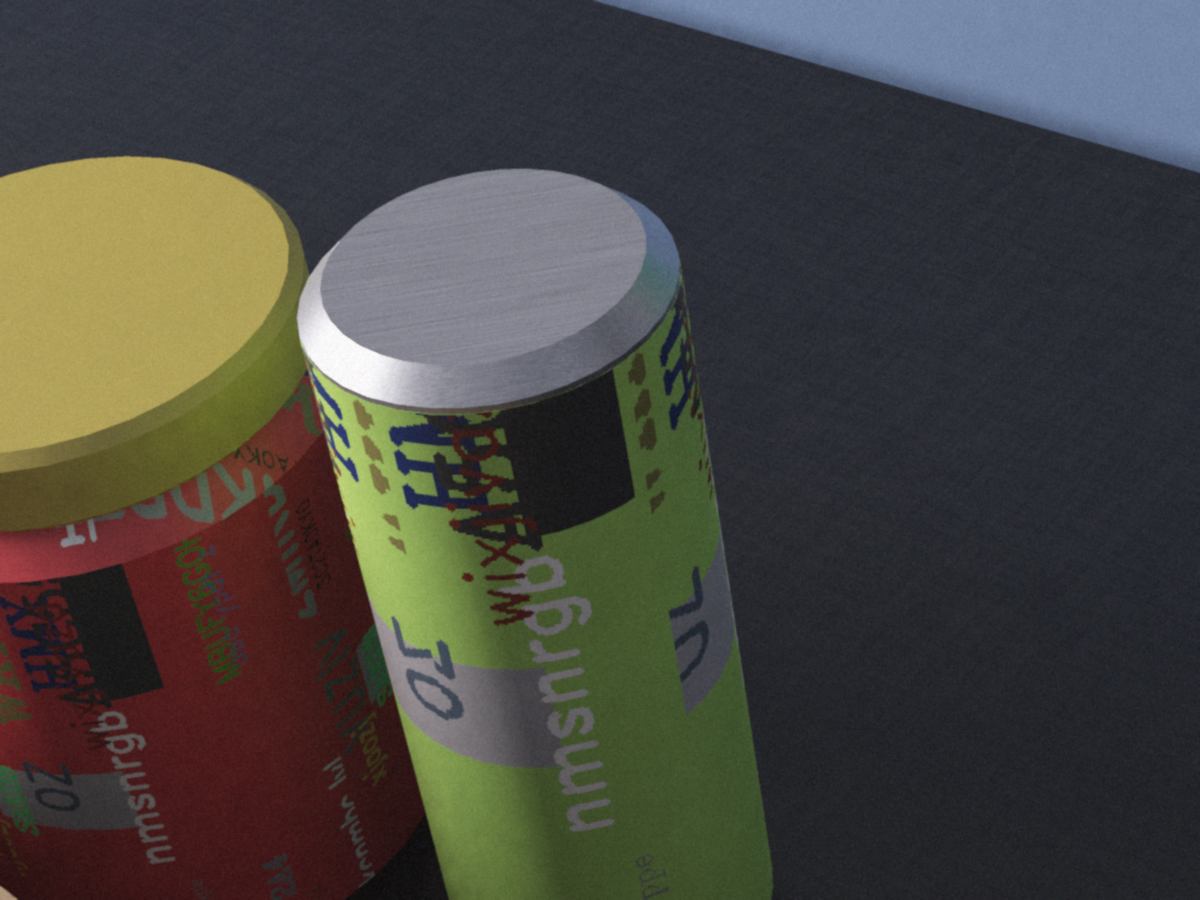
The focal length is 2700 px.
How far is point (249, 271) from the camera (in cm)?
41.2
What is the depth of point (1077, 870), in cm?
44.3
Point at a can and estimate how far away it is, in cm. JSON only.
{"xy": [541, 538], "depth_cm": 36.3}
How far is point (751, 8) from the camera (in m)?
0.67
